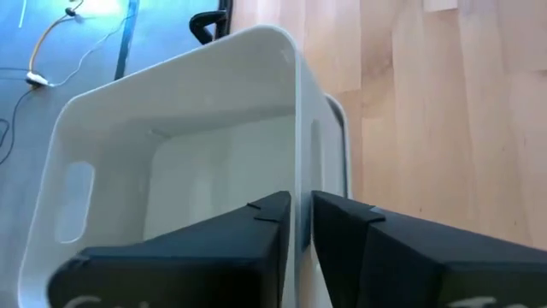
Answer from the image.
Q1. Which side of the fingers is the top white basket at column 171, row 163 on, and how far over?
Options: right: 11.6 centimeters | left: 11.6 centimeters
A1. left: 11.6 centimeters

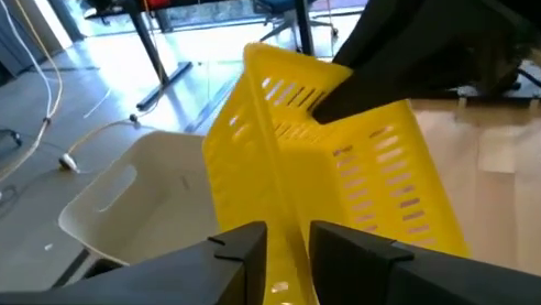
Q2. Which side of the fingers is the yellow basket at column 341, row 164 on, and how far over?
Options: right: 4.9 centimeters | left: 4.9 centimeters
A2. right: 4.9 centimeters

